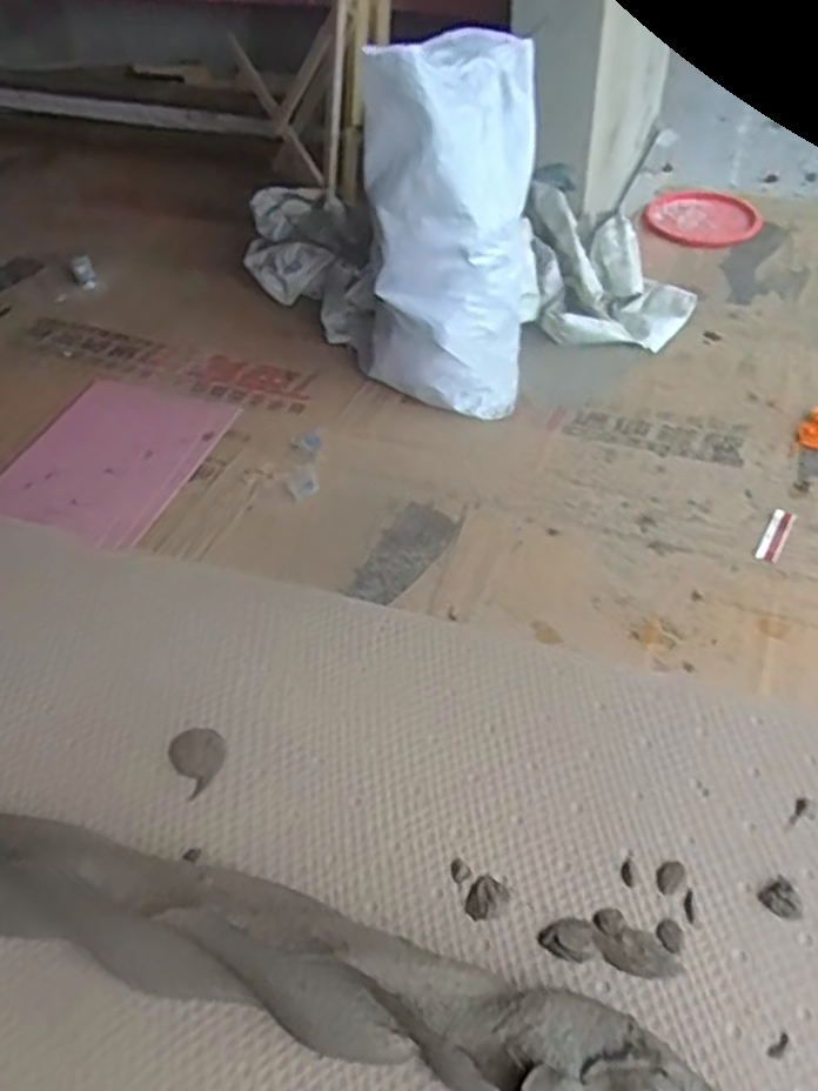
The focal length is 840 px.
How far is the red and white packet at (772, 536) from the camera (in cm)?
154.6
